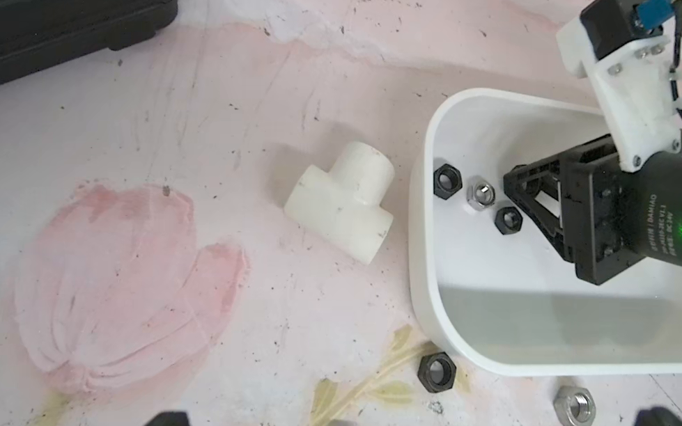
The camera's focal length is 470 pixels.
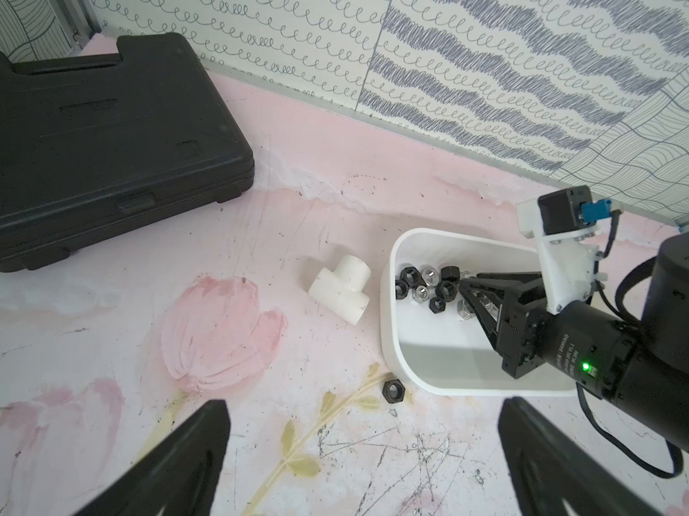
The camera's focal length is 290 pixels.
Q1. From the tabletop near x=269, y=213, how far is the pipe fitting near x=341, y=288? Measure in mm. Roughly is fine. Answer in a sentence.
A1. The tabletop near x=269, y=213 and the pipe fitting near x=341, y=288 are 127 mm apart.

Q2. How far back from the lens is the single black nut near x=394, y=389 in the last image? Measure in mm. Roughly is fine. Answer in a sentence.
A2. The camera's distance to the single black nut near x=394, y=389 in the last image comes out to 308 mm.

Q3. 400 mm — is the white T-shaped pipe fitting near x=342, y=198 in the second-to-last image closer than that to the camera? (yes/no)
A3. yes

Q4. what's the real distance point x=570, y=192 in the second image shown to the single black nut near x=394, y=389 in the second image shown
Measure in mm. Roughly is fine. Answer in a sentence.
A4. The single black nut near x=394, y=389 in the second image shown lies at a distance from point x=570, y=192 in the second image shown of about 237 mm.

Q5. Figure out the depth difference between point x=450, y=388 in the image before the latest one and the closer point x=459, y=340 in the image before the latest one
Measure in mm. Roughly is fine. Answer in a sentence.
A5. Along the optical axis, point x=450, y=388 in the image before the latest one is offset behind point x=459, y=340 in the image before the latest one by 44 mm.

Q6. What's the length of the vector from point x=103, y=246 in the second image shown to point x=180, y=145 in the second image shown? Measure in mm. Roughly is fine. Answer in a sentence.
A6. The real-world distance between point x=103, y=246 in the second image shown and point x=180, y=145 in the second image shown is approximately 122 mm.

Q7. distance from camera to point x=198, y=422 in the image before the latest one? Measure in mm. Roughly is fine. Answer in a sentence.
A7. Point x=198, y=422 in the image before the latest one sits 270 mm from the camera.

